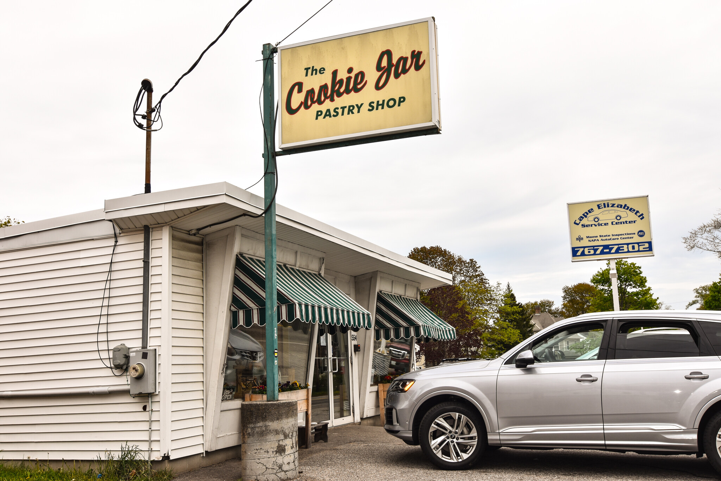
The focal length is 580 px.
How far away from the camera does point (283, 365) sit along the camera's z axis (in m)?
9.82

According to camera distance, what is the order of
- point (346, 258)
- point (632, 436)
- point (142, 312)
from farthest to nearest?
point (346, 258)
point (142, 312)
point (632, 436)

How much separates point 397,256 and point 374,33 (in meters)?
6.25

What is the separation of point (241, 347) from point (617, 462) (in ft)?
17.4

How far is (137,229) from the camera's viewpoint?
7699mm

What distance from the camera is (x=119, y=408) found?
24.1 ft

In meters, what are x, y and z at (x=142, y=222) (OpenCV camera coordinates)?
(-2.83, -0.23, 7.56)

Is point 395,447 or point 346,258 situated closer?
point 395,447

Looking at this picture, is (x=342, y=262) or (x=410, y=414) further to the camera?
(x=342, y=262)

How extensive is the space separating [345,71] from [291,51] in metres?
0.82

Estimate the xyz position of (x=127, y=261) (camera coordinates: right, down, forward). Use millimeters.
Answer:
(-3077, 274, 7695)

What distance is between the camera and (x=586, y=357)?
668cm

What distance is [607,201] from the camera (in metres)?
17.7

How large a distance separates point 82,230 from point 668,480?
25.6 ft

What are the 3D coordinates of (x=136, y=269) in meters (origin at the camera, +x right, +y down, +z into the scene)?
(-2.92, 0.38, 7.61)

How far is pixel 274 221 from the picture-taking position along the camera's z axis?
7.21m

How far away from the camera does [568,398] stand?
6473 mm

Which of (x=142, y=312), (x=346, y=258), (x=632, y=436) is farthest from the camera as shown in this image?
(x=346, y=258)

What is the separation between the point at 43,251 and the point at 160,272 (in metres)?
2.26

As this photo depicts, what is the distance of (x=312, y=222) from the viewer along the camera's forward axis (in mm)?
9250

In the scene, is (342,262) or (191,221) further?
(342,262)

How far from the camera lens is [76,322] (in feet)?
26.1

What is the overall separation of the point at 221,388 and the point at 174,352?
0.95 metres
